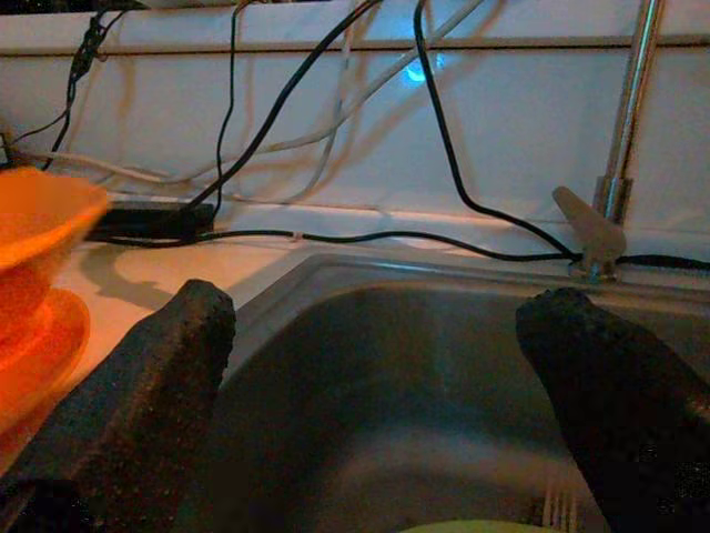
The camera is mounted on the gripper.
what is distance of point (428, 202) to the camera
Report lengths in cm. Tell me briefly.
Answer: It's 46.1 cm away.
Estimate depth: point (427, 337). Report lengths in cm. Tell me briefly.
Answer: It's about 39.7 cm away.
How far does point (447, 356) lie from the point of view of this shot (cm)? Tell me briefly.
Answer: That's 39.8 cm.
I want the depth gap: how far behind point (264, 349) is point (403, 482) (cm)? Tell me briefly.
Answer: 10.1 cm, approximately.
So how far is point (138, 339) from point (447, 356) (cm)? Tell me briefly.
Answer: roughly 35.3 cm
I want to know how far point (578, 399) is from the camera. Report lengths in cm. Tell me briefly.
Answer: Somewhere near 8.1 cm.
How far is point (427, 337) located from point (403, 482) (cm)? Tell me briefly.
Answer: approx 12.7 cm
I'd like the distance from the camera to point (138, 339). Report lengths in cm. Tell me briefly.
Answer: Looks like 7.4 cm.
